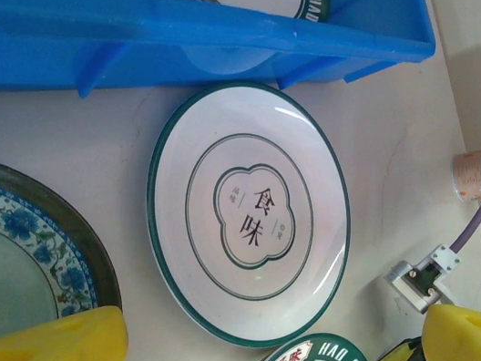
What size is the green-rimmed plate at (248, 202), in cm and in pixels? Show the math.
Real size ≈ 17.4 cm
Opposite edges: (248, 84), (248, 345)
Apparent size = 345 − 84 = 261 px
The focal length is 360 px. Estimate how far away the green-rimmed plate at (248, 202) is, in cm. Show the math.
Depth = focal length × real size / apparent size = 360 × 17.4 / 261 = 24.0 cm
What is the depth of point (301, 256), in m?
0.281
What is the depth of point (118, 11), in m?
0.109
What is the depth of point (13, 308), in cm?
15.5
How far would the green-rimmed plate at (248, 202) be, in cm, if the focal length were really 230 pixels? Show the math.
Depth = focal length × real size / apparent size = 230 × 17.4 / 261 = 15.3 cm
